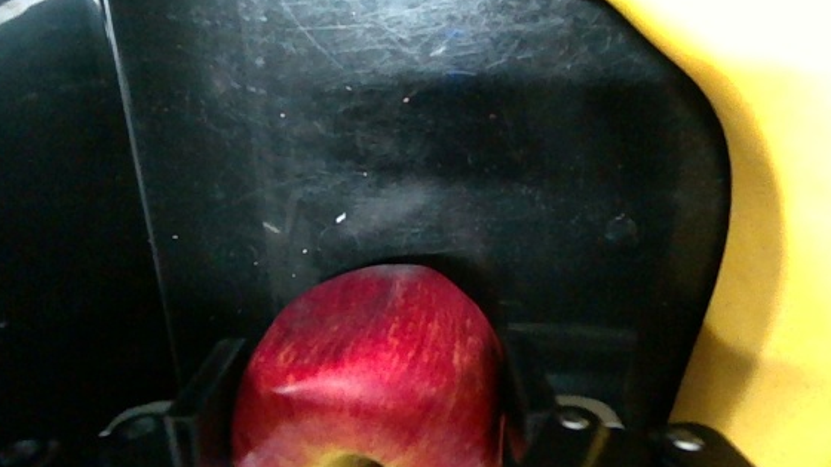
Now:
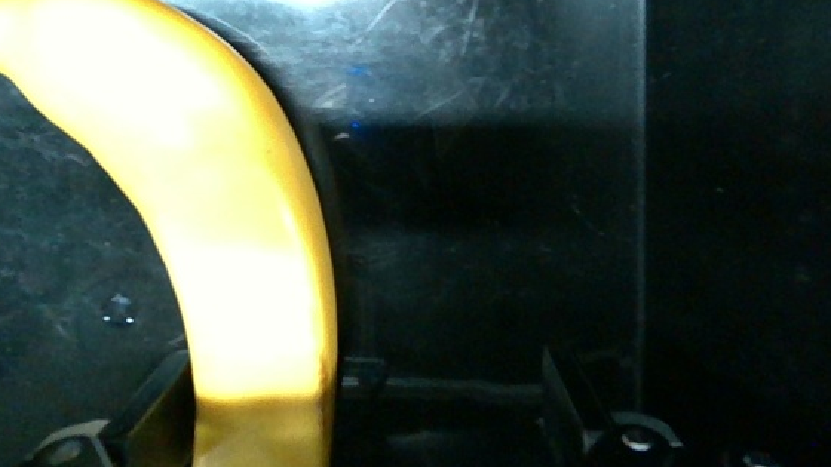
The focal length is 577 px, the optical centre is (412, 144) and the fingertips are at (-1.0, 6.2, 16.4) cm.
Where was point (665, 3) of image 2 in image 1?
out of view
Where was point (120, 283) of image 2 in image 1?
[626, 206]
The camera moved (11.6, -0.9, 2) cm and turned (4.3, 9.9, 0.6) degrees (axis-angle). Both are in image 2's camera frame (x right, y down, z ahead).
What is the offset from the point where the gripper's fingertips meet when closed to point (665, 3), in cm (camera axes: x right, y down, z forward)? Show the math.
Same point in image 1: out of view, so can't triangulate
Depth ~ 14.6 cm
Right of the camera = (x - centre x) * depth / focal length = (665 - 412) * 14.6 / 577 = 6.4 cm
Down from the camera = (y - centre y) * depth / focal length = (3 - 144) * 14.6 / 577 = -3.6 cm
Offset = (right, down, depth) - fingertips = (6.4, -3.6, 14.6) - (-1.0, 6.2, 16.4) = (7.4, -9.8, -1.8) cm
Between the fingers? no
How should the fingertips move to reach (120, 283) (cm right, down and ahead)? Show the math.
Same point in image 1: (626, 206)
Lens distortion: small
Corrected for the turn = (626, 206) rotated by (-4.3, -9.9, -0.6) degrees = (521, 245)
Shift in x = 521 - 120 = 401 px
Pixels from centre = 521 - 412 = 109 px
Depth = (focal length * move right - pixels from centre * move ahead) / shift = (577 * 11.6 - 109 * 2) / 401 = (6693.2 - 218) / 401 = 6475.2 / 401 = 16.1 cm
Right of the camera = (x - centre x) * depth / focal length = (120 - 412) * 16.1 / 577 = -8.1 cm
Down from the camera = (y - centre y) * depth / focal length = (283 - 144) * 16.1 / 577 = 3.9 cm
Offset = (right, down, depth) - fingertips = (-8.1, 3.9, 16.1) - (-1.0, 6.2, 16.4) = (-7.1, -2.3, -0.3) cm
Between the fingers? no
